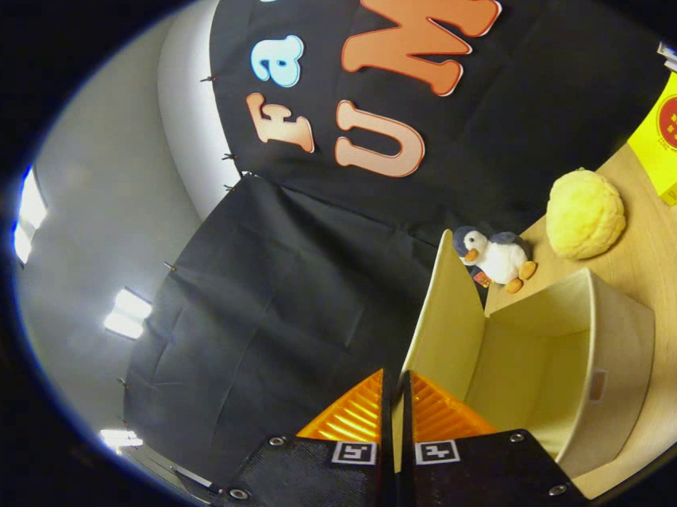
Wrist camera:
Is the spot at pixel <569, 330> in front of the open cream fabric storage box at <599, 349>, as seen from the camera?
No
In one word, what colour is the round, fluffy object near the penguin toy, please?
Yellow
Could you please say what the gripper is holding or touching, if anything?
The gripper appears to be gripping the edge of the cream box's lid.
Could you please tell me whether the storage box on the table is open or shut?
The storage box is open.
